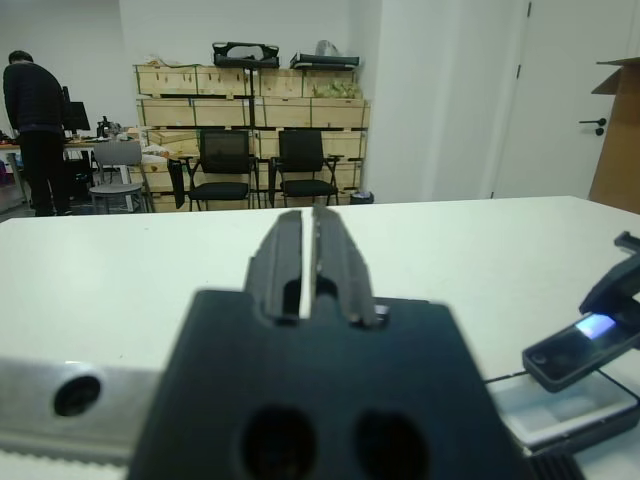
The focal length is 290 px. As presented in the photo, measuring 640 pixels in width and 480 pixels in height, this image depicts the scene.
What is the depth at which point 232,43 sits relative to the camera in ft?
9.29

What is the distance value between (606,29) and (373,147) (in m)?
1.81

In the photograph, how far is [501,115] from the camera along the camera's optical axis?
9.157 ft

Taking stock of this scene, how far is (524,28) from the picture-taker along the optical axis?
7.996ft

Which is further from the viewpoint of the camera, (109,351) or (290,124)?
(290,124)

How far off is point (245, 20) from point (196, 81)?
820mm

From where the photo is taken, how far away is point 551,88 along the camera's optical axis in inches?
89.01

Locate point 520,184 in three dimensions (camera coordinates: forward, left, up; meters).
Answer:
(2.621, -1.924, 0.514)

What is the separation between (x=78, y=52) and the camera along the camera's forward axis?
3145 mm

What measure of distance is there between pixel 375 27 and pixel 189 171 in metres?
2.14

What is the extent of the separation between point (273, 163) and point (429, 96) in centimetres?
160.6

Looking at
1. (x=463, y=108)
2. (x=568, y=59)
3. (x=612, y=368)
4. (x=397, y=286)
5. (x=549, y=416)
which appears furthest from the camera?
(x=463, y=108)

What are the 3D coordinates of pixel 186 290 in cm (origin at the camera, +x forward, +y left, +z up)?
(35.8, 14.4, -5.9)

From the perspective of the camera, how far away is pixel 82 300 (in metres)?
0.34

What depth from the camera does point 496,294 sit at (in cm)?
35.3

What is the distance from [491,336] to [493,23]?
3.33 meters

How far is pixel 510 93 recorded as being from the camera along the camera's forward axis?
2.71 meters

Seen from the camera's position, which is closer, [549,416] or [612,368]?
[549,416]

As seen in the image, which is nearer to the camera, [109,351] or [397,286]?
[109,351]

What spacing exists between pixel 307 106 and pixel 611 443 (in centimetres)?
331.1

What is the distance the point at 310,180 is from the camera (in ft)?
9.89

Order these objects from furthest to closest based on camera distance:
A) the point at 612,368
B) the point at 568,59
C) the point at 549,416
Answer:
the point at 568,59
the point at 612,368
the point at 549,416

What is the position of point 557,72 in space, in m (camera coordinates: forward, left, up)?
(2.198, -1.935, 1.301)
